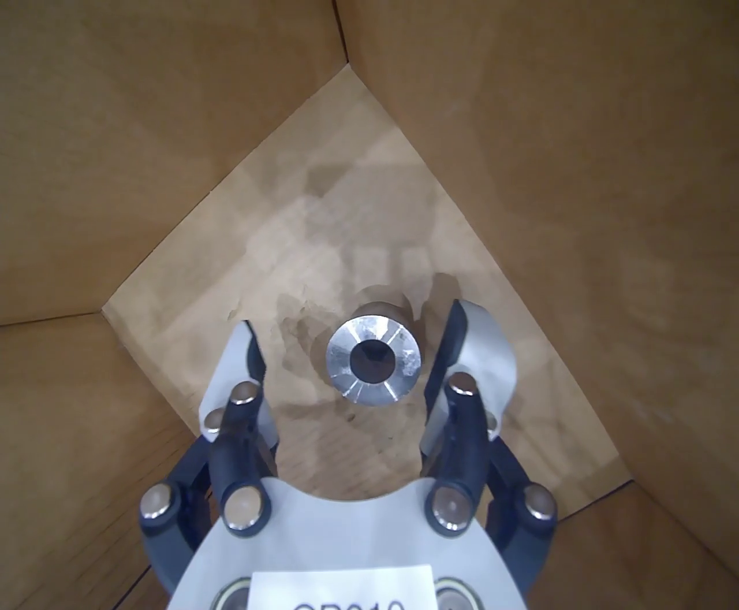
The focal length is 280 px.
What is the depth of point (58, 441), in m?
0.122
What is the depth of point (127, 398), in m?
0.163
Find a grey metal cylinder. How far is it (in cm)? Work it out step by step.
Pixel: (373, 354)
Edge pixels: (328, 372), (416, 340)
Apparent span = √((416 − 328)² + (372 − 340)²) = 94 px
Real span ≈ 3.8 cm
Depth = focal length × real span ÷ apparent span = 280 × 3.8 ÷ 94 = 11.3 cm
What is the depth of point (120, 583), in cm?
10.8
